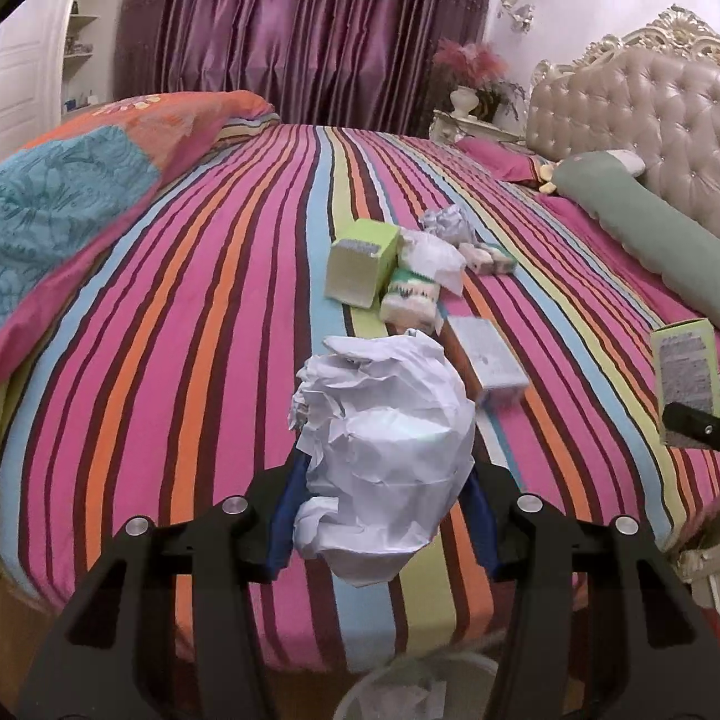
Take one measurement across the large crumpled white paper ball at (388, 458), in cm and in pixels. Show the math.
Physical size ≈ 4.4 cm
Endpoints: (310, 461), (471, 455)
Size in pixels = √((471 − 310)² + (461 − 455)²) = 161 px
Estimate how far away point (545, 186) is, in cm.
90.8
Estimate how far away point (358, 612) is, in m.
0.154
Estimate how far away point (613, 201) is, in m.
0.629
